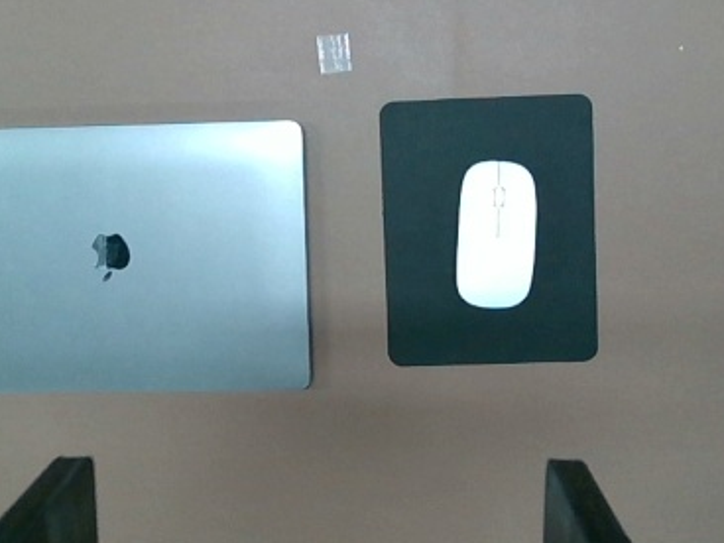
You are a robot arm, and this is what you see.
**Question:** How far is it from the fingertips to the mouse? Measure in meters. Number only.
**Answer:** 0.441

